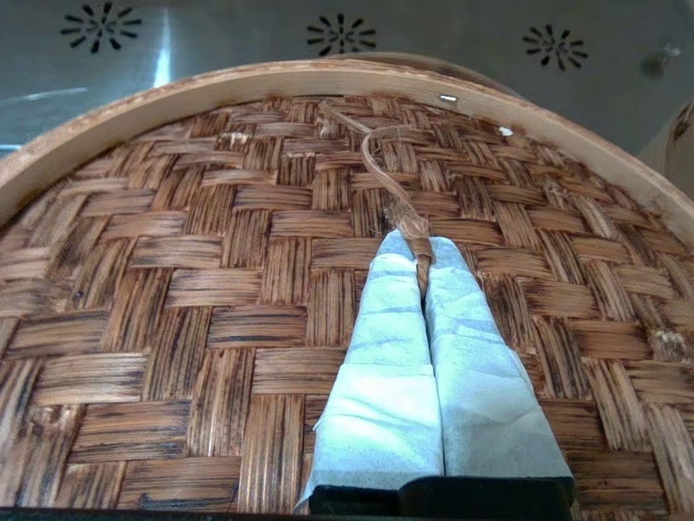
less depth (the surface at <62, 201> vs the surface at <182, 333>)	surface at <182, 333>
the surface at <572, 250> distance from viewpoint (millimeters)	153
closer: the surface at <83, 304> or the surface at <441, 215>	surface at <83, 304>
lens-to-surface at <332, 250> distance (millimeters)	141
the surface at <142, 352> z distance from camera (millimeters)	118
